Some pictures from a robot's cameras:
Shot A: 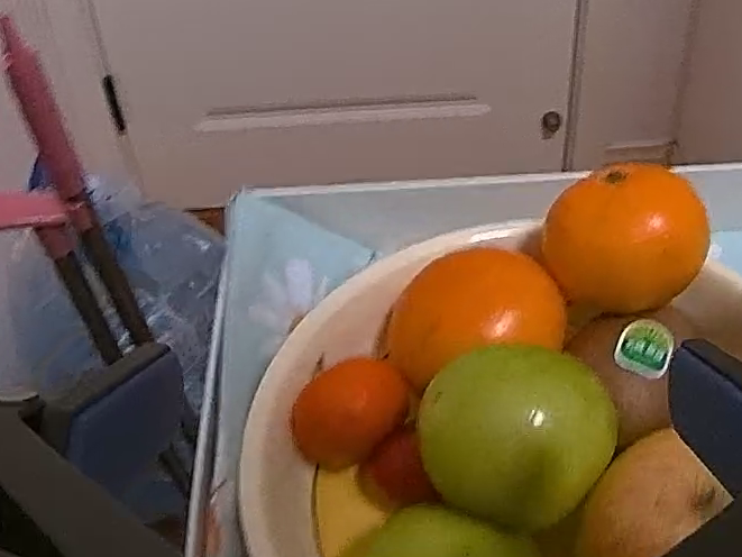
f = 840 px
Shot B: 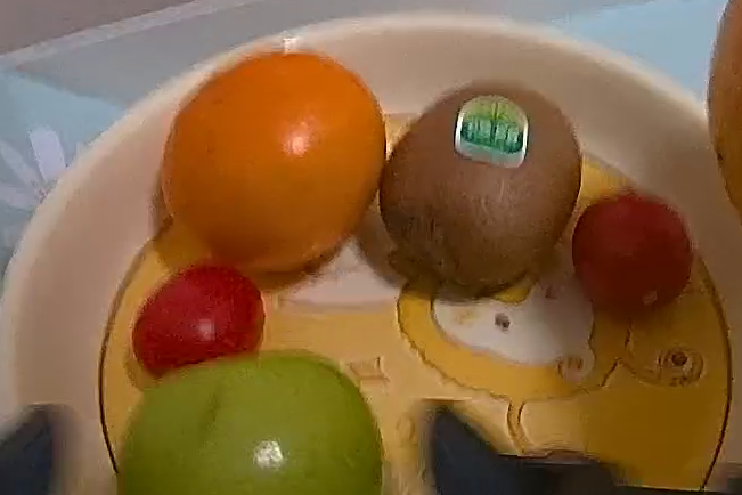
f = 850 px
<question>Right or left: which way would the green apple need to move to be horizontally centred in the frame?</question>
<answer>right</answer>
